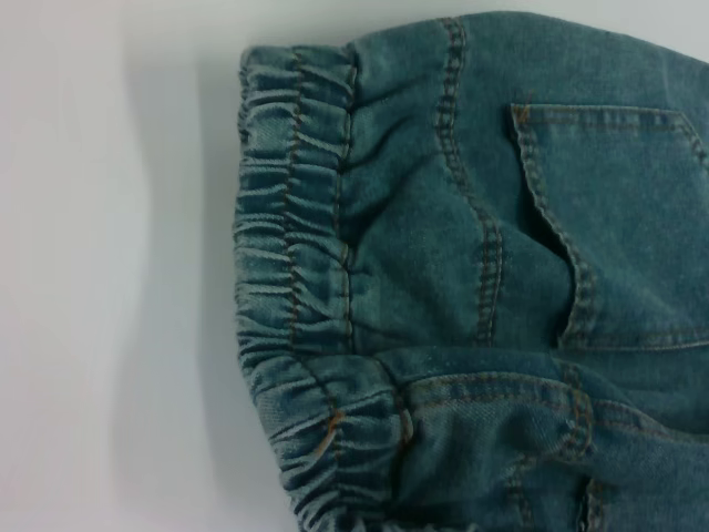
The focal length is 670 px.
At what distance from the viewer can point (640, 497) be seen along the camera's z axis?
26.6 centimetres

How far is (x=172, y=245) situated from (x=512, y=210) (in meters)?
0.141

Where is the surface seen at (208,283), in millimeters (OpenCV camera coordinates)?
(-45, 5, 219)

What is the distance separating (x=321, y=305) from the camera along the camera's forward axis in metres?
0.222

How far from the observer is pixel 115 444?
19.5 centimetres

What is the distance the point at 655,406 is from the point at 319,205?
0.165 metres

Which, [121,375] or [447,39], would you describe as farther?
[447,39]

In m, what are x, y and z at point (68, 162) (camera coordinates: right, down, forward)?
(-0.086, -0.033, 0.209)

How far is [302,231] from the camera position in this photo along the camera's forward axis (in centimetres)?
22.3

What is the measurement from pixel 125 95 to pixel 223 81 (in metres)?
0.035

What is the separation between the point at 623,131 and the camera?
0.320m

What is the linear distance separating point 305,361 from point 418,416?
40mm

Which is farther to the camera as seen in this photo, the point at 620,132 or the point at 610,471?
the point at 620,132

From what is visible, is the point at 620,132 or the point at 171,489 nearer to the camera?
the point at 171,489

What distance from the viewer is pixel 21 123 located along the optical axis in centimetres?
20.6

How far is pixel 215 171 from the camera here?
23.0cm

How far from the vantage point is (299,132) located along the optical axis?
0.727ft

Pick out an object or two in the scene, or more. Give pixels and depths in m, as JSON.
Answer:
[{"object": "shorts", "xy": [294, 255], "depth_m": 0.221}]
